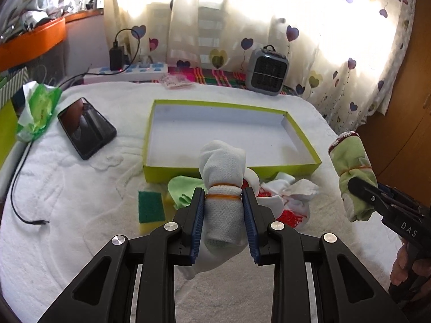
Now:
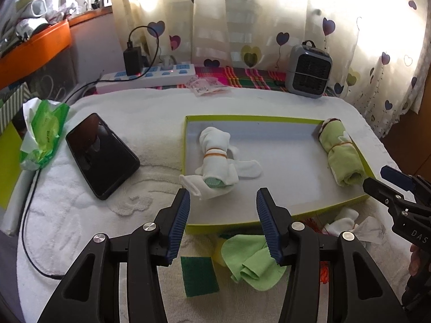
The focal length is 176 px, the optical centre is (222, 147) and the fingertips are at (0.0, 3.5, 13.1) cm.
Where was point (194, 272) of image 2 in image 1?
[147, 203]
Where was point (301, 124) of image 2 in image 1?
[250, 110]
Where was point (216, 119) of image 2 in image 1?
[179, 103]
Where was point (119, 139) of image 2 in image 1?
[102, 116]
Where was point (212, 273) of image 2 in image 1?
[160, 205]
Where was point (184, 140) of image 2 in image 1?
[151, 117]
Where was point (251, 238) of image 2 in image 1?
[192, 179]
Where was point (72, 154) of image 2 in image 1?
[62, 127]
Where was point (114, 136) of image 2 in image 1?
[98, 114]
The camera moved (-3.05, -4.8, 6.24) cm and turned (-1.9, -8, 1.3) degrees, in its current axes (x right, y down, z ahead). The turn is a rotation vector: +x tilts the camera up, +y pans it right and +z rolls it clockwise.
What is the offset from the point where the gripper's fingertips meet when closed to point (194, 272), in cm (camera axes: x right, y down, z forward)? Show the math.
In image 1: (147, 203)
Lens distortion: too large to triangulate
Depth ≈ 11.7 cm
Right of the camera ≈ -2.3 cm
Down from the camera ≈ 10.3 cm
Offset = (right, down, depth) − fingertips = (-2.3, 10.3, 11.7) − (0.0, 3.5, 13.1) = (-2.3, 6.8, -1.4) cm
Between the fingers? no
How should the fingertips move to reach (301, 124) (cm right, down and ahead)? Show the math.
In image 1: (250, 110)
Lens distortion: too large to triangulate
Depth ≈ 26.7 cm
Right of the camera ≈ 13.0 cm
Down from the camera ≈ -3.7 cm
Offset = (right, down, depth) − fingertips = (13.0, -3.7, 26.7) − (0.0, 3.5, 13.1) = (13.0, -7.2, 13.6) cm
Between the fingers? no
